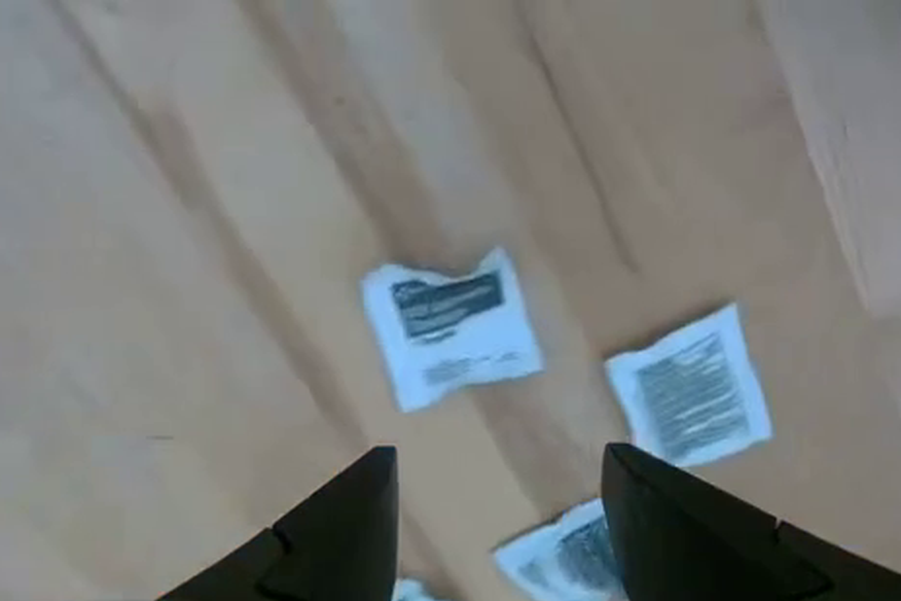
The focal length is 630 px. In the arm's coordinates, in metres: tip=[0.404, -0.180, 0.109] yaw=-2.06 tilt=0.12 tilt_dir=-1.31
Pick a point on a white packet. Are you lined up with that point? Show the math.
White packet: pixel (454, 331)
Where the gripper would land: (442, 330)
Gap right in the image: about 0.005 m
Gap up in the image: about -0.001 m
Image right, in the arm's axes = (cos(yaw), sin(yaw)) = (cos(-2.06), sin(-2.06)) = (-0.470, -0.883)
Image up, in the arm's axes = (-sin(yaw), cos(yaw)) = (0.883, -0.470)
Move = gap right * image right + gap up * image up = 0.005 * (-0.470, -0.883) + (-0.001) * (0.883, -0.470) = (-0.003, -0.004) m
Target = tip + move = (0.404, -0.180) + (-0.003, -0.004) = (0.401, -0.184) m
Distance to move = sqrt((-0.003)^2 + (-0.004)^2) = 0.005 m
Lined up (within 0.02 m)? 0.005 < 0.02, so yes
